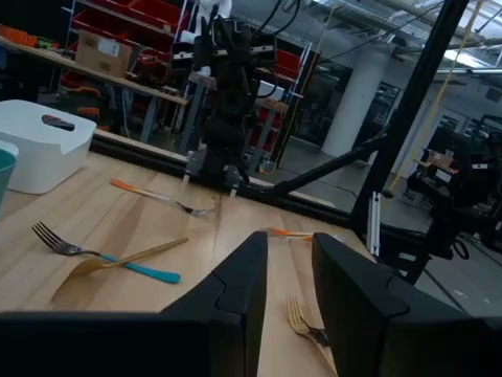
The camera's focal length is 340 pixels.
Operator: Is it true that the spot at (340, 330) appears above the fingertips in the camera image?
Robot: No.
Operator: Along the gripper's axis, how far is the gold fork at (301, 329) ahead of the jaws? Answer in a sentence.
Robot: Depth-wise, along the approach, the gold fork at (301, 329) lies in front of the fingers by 22.4 centimeters.
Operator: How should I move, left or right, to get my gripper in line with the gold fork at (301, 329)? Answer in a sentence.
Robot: Measured against the claw, the gold fork at (301, 329) lies right.
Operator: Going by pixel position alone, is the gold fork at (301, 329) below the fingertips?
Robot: Yes.
